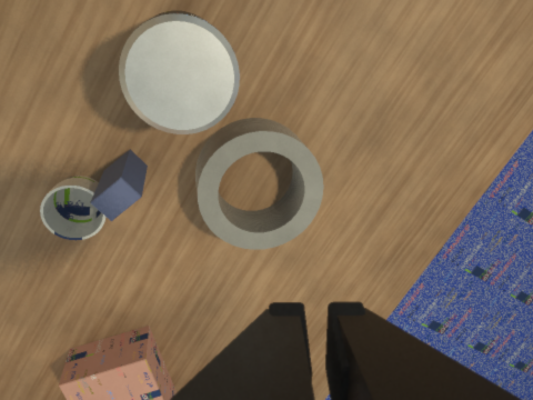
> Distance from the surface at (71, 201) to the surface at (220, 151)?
14.7 cm
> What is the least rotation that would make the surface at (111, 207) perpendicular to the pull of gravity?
0 degrees
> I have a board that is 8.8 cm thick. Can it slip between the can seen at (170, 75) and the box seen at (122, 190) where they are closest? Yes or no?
no
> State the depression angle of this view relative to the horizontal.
65 degrees
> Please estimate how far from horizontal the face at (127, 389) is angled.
0 degrees
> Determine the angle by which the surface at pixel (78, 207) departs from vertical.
90 degrees
